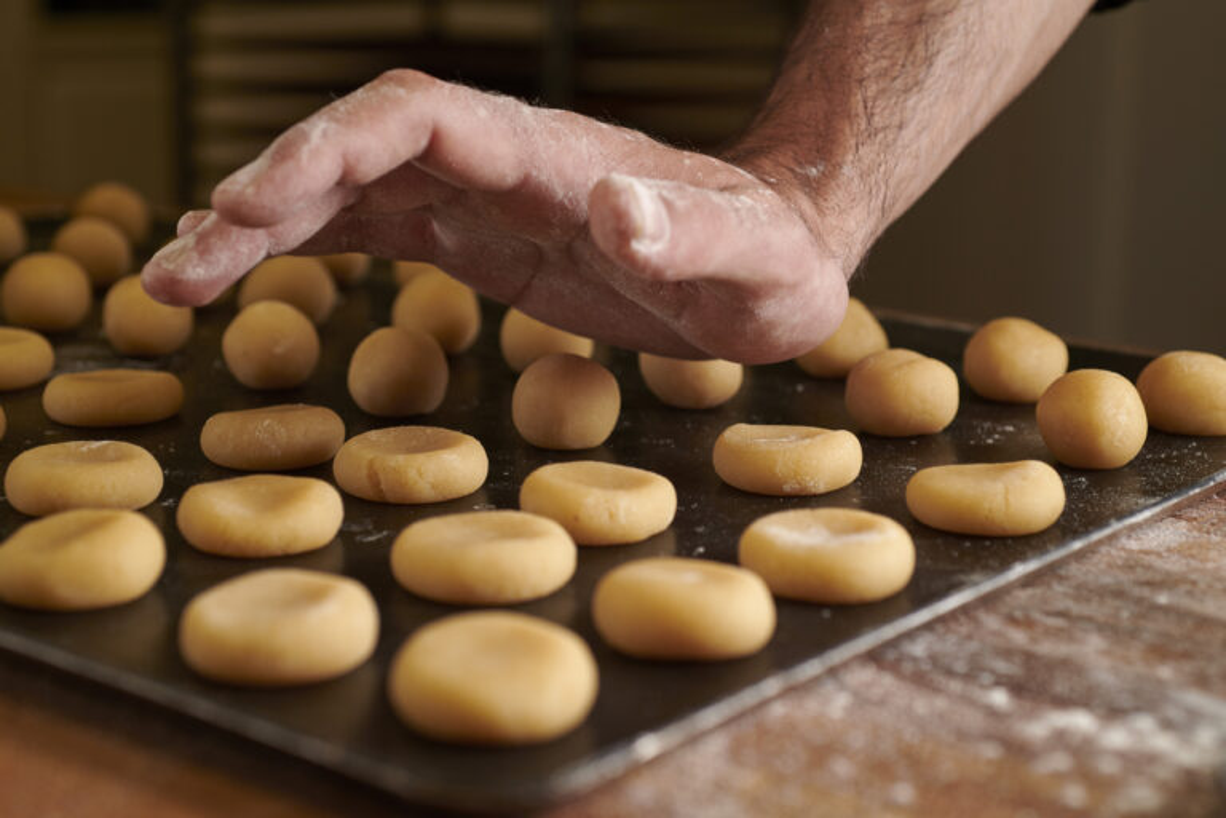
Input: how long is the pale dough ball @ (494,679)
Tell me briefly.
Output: The true length of the pale dough ball @ (494,679), not its pixel size, is 48 mm.
